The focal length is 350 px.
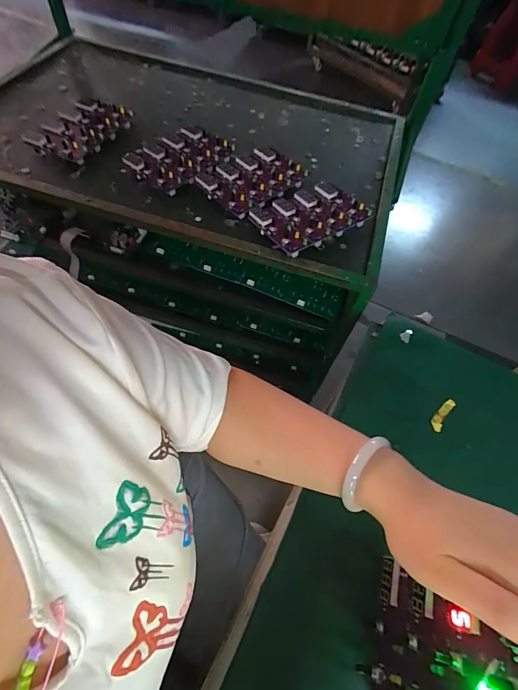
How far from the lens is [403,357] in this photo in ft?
1.639

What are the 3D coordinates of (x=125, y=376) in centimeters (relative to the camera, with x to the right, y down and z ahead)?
(-8.7, 2.1, 22.7)

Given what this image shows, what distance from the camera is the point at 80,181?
23.94 inches

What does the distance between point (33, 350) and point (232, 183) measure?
1.729 ft

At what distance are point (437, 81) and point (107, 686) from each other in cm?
106.5

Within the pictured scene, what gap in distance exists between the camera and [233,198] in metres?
0.581

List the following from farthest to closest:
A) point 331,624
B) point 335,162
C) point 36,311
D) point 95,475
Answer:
point 335,162
point 331,624
point 95,475
point 36,311

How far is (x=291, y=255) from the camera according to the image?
21.27 inches

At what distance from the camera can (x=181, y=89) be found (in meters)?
0.819

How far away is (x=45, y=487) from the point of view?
0.186m

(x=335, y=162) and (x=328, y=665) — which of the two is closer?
(x=328, y=665)

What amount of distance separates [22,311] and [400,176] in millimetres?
732

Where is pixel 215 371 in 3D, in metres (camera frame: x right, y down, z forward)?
(-0.043, 0.027, 0.351)

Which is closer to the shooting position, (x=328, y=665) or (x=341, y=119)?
(x=328, y=665)

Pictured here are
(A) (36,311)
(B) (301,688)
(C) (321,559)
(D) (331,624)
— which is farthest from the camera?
(C) (321,559)

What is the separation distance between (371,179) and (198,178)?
0.340 metres

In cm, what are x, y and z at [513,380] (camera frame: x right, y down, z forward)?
(34.9, 4.9, 48.0)

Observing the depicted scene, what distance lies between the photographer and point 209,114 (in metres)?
0.762

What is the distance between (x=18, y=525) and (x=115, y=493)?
2.13 inches

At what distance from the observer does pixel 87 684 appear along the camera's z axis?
208 mm

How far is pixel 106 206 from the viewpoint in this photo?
57.1 centimetres

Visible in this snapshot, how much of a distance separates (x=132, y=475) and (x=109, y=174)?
579mm
